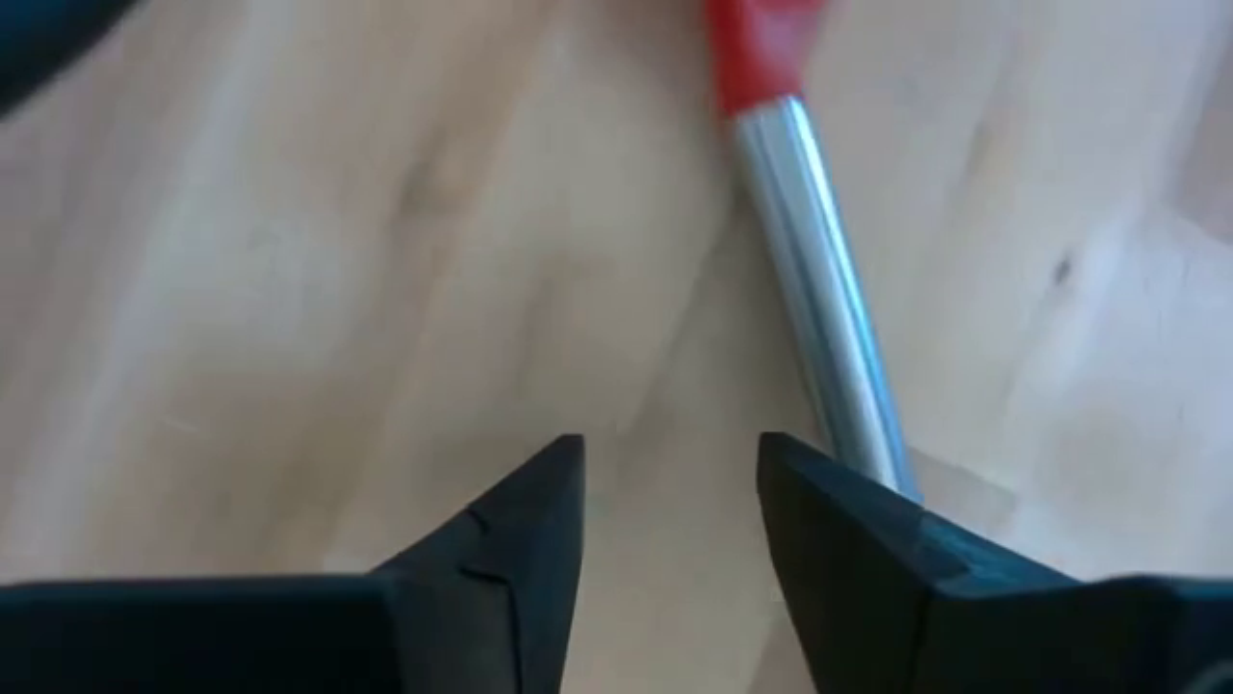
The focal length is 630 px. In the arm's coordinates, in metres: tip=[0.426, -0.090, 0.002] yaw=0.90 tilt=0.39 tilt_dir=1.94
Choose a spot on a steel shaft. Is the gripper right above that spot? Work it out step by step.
Steel shaft: pixel (825, 347)
Spot straight below the gripper: (657, 449)
Error right in the picture ≈ 0.030 m
Error up in the picture ≈ 0.020 m
Picture right, in the arm's axes = (cos(yaw), sin(yaw)) = (cos(0.90), sin(0.90)) = (0.622, 0.783)
Picture up, in the arm's axes = (-sin(yaw), cos(yaw)) = (-0.783, 0.622)
Move = error right * picture right + error up * picture up = 0.030 * (0.622, 0.783) + 0.020 * (-0.783, 0.622) = (0.003, 0.036) m
Goal = tip + move = (0.426, -0.090) + (0.003, 0.036) = (0.429, -0.054) m
Length of the move = sqrt(0.003^2 + 0.036^2) = 0.036 m
Lined up (within 0.02 m)? 0.036 >= 0.02, so no
